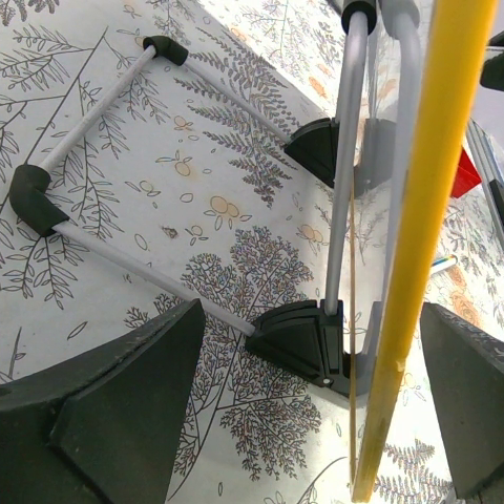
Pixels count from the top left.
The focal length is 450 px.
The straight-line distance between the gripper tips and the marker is 25.8cm.
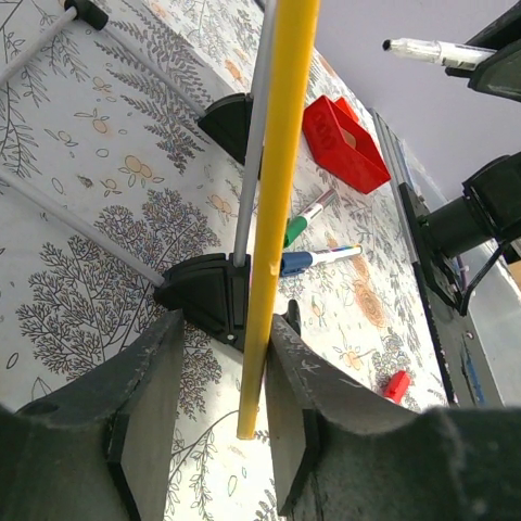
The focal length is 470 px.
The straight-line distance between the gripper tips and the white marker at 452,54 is 16.9cm.
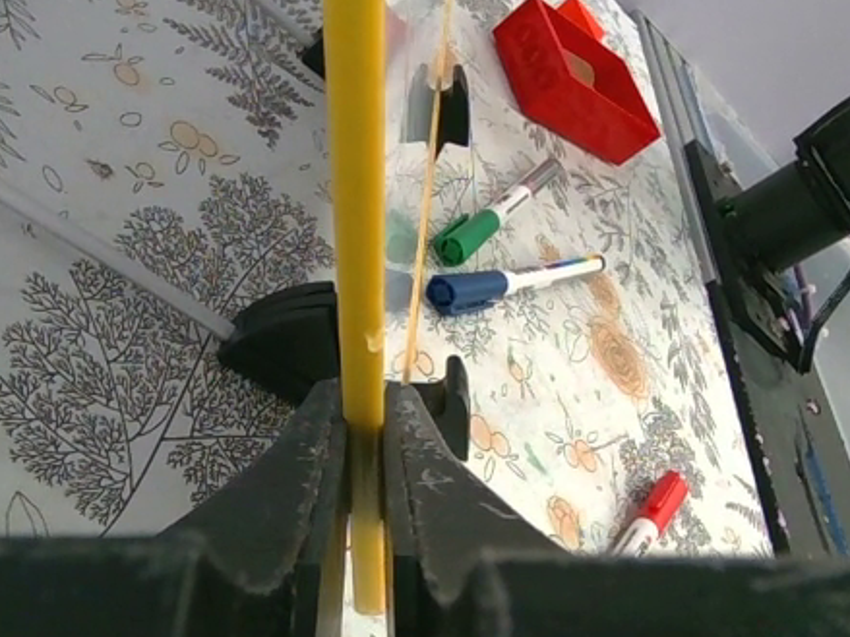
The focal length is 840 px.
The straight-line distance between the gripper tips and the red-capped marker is 21.1cm.
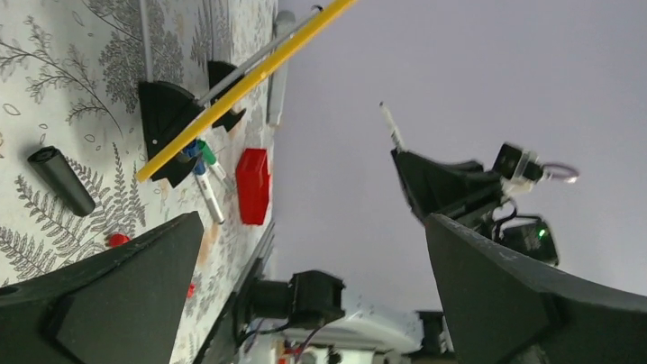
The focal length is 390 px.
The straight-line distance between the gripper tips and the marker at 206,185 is 25.5cm.
